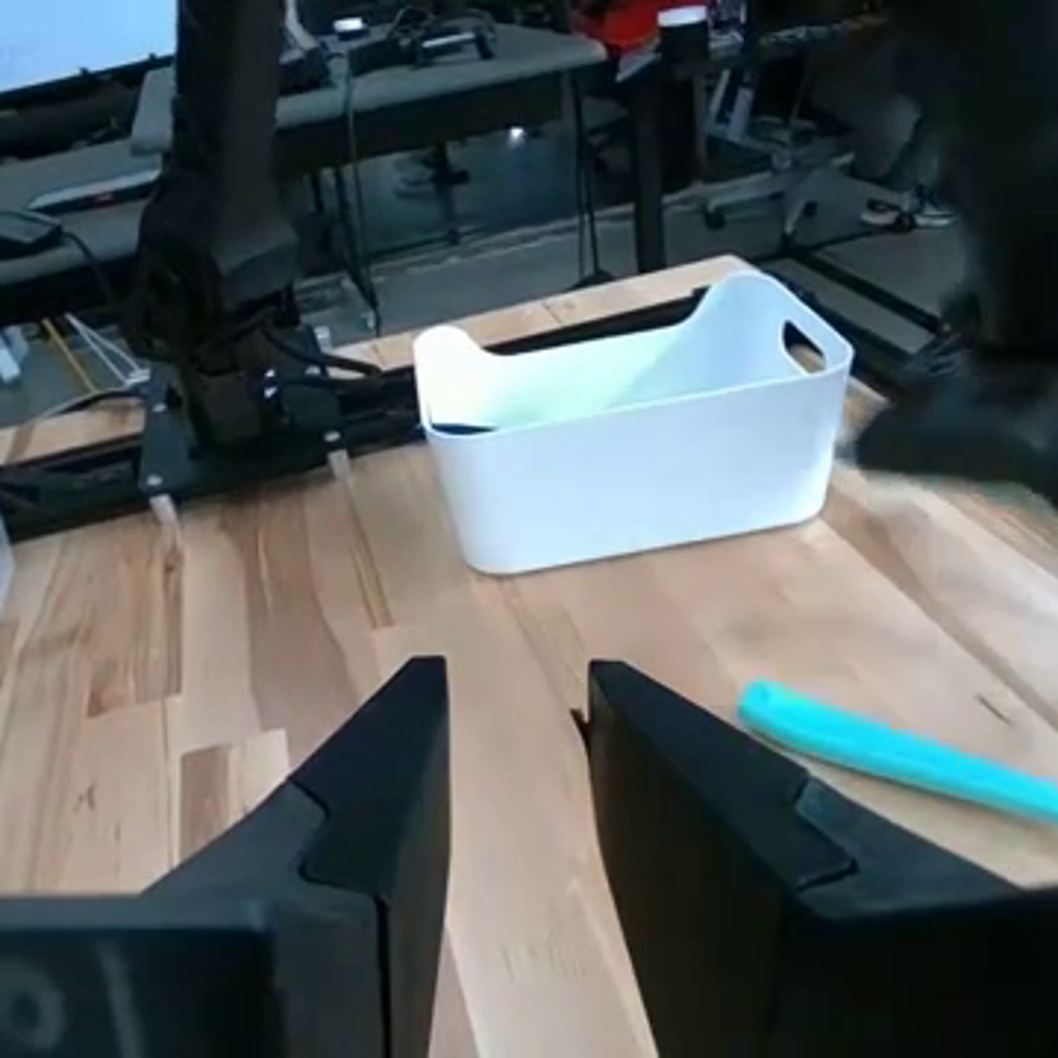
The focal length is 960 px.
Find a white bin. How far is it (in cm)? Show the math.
Pixel: (633, 442)
Edges: (437, 458), (845, 384)
Size in pixels = √((845 - 437)² + (458 - 384)²) = 415 px
True size ≈ 18.1 cm
Distance = focal length × true size / size in pixels = 960 × 18.1 / 415 = 41.9 cm
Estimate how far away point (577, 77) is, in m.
0.918
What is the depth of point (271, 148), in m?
0.487
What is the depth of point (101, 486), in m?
0.575
